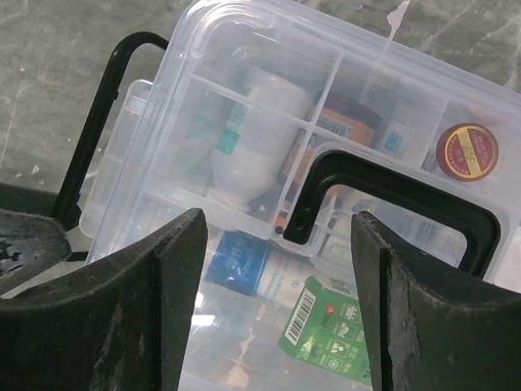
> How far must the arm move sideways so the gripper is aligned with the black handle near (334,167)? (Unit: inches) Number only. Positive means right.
0.7
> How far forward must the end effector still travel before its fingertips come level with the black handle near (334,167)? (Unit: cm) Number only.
1.6
